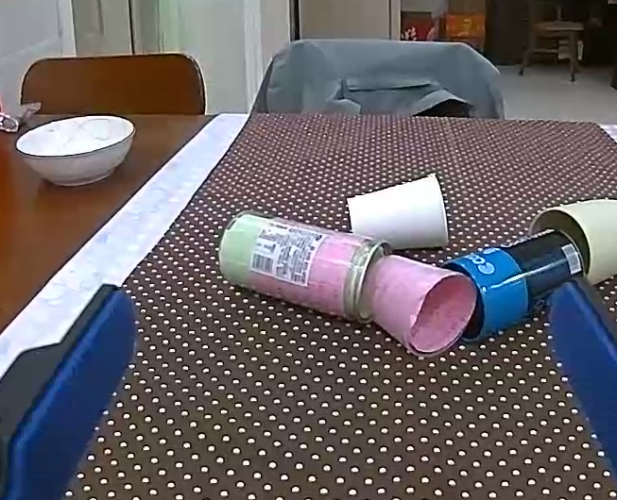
(1) Between the brown dotted tablecloth seen at x=335, y=445 and the white paper cup seen at x=399, y=209, which is at greater depth?
Solution: The white paper cup
(2) Between the blue label seen at x=515, y=280 and pixel x=259, y=62, which is at greater depth?
Solution: Pixel x=259, y=62
(3) Between pixel x=402, y=312 and pixel x=291, y=320, which is at greater depth?
Solution: Pixel x=291, y=320
(4) Between the pale green cup seen at x=595, y=233 and pixel x=139, y=489, which is at greater depth?
Solution: The pale green cup seen at x=595, y=233
(5) Between pixel x=368, y=396 and pixel x=411, y=101, which is at greater depth?
Solution: Pixel x=411, y=101
